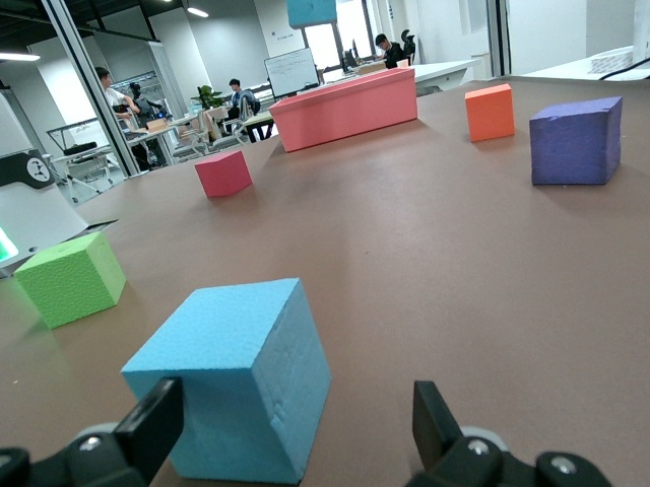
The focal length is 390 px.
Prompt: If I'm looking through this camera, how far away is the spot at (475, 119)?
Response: 56.3 cm

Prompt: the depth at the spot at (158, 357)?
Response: 15.2 cm

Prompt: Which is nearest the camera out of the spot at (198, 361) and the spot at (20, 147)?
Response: the spot at (198, 361)

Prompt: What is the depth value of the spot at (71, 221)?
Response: 65.5 cm

